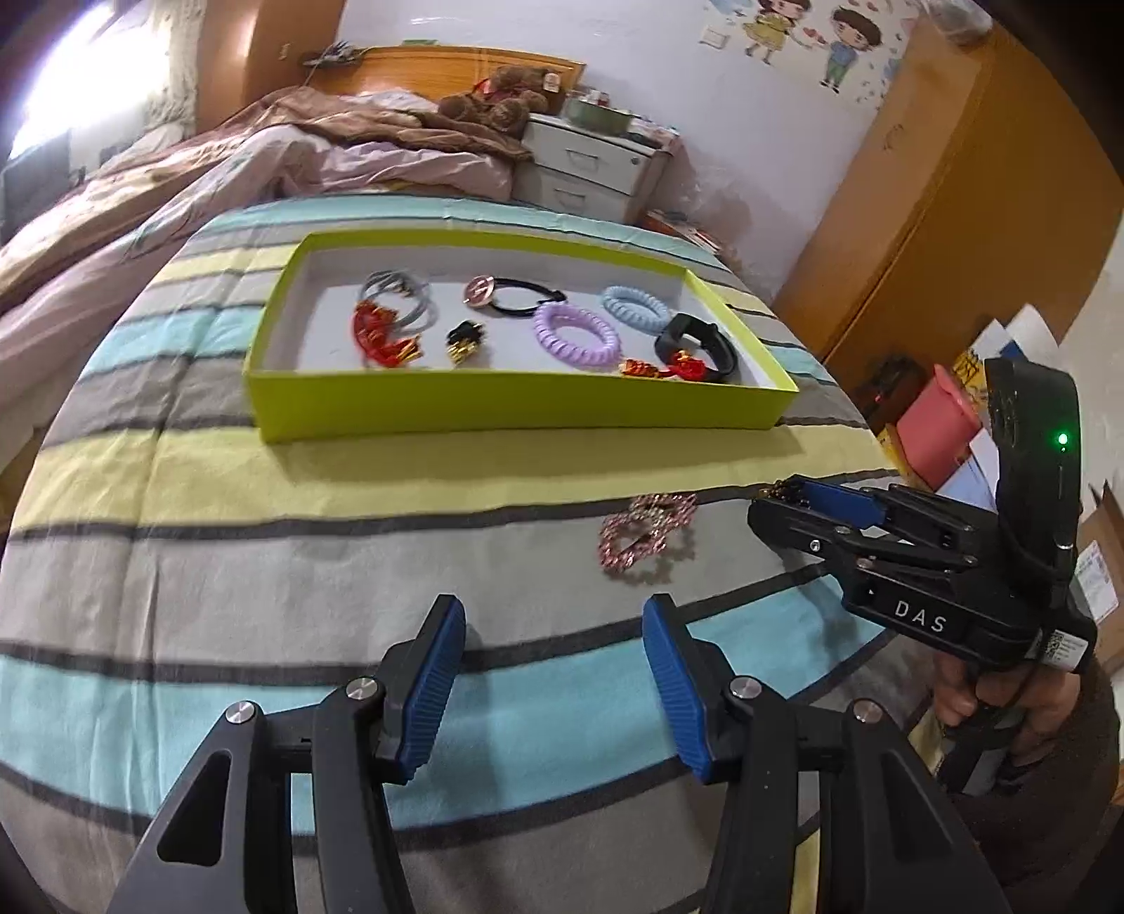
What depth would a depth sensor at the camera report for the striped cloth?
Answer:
around 4.5 in
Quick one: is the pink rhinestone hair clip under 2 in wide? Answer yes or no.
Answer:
yes
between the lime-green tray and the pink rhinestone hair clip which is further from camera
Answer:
the pink rhinestone hair clip
